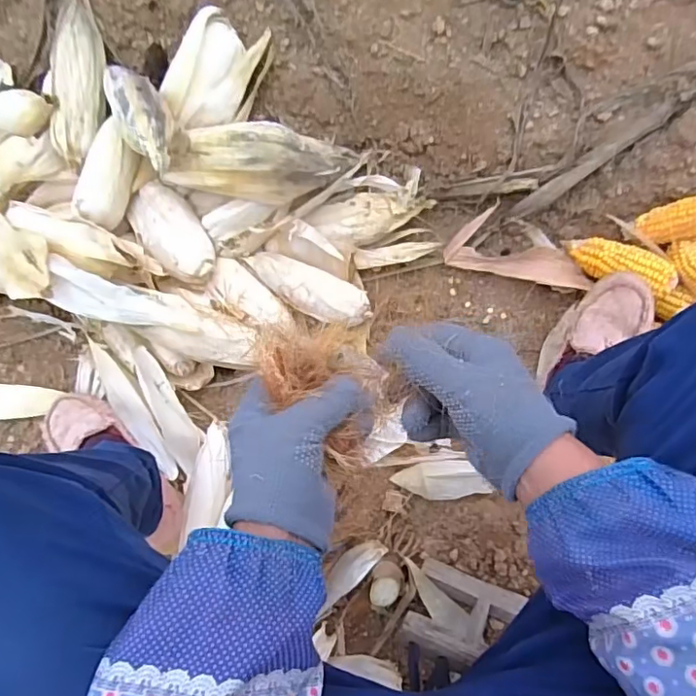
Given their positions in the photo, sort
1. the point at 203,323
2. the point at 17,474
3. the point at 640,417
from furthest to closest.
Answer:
1. the point at 203,323
2. the point at 640,417
3. the point at 17,474

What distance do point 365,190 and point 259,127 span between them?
152mm

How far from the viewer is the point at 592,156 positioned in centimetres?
69.2

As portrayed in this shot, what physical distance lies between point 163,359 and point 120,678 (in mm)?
512

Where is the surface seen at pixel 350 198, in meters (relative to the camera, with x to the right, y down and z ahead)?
(0.004, -0.187, 0.748)

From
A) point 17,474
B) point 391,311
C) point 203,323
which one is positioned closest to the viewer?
point 17,474

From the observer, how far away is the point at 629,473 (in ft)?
0.925

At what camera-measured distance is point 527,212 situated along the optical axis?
717 mm

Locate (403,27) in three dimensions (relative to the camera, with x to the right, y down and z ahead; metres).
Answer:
(0.070, -0.389, 0.744)

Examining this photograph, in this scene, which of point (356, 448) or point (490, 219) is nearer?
point (356, 448)

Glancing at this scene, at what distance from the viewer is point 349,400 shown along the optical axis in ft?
1.109

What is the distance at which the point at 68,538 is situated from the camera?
292 millimetres

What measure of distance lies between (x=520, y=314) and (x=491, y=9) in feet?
1.210

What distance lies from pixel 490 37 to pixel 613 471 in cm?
62.1

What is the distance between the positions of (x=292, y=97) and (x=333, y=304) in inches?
10.92

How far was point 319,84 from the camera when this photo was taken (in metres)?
0.754

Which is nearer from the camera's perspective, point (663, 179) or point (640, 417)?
point (640, 417)

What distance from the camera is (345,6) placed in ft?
2.476

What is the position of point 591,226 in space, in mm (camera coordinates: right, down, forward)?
(314, -151, 732)

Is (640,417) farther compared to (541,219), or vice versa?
(541,219)

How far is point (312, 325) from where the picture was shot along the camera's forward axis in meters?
0.756

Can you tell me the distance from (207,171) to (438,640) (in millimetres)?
580

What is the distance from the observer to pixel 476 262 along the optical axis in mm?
752
